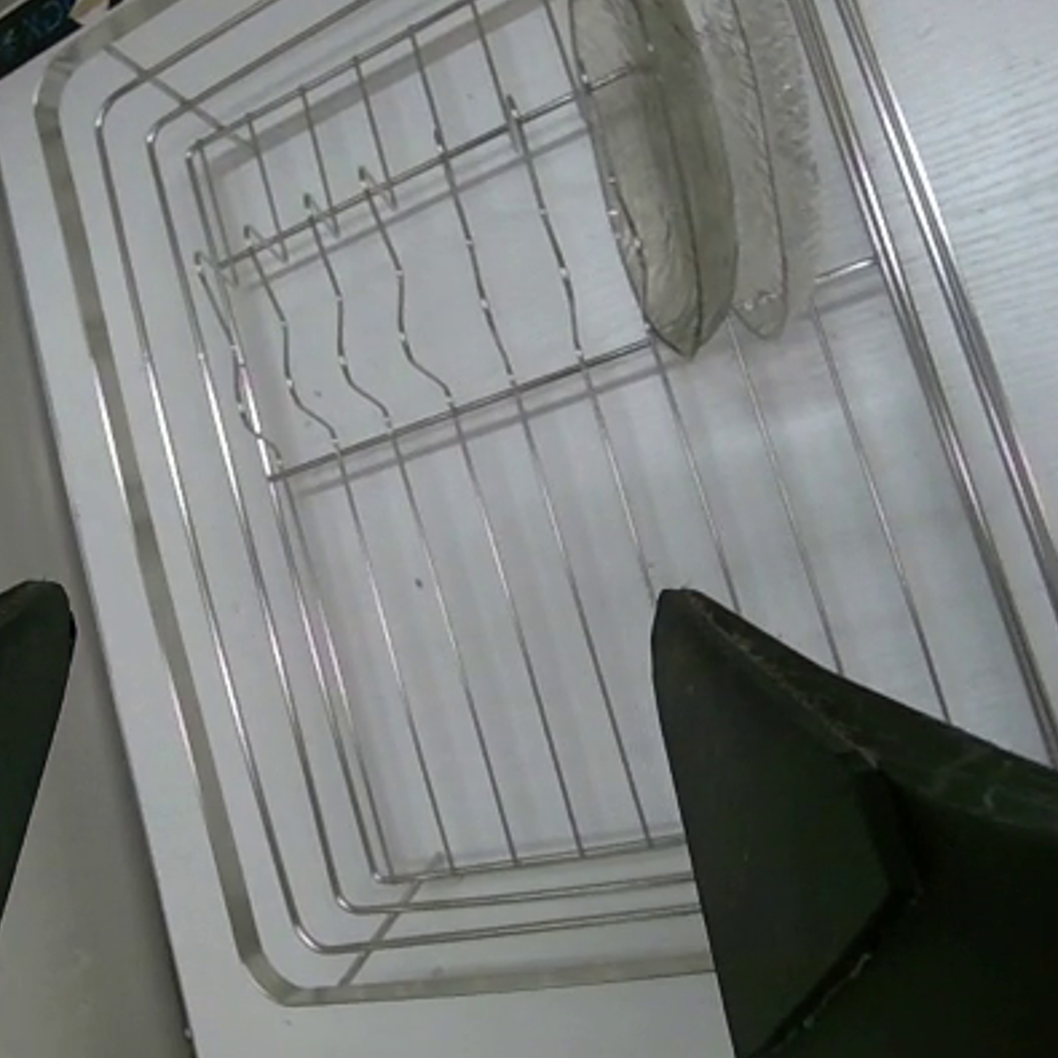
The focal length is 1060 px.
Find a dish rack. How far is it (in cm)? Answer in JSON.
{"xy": [421, 467], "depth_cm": 48.9}
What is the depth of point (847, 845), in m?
0.08
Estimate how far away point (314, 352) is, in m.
0.52
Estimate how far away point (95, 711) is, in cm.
60.4
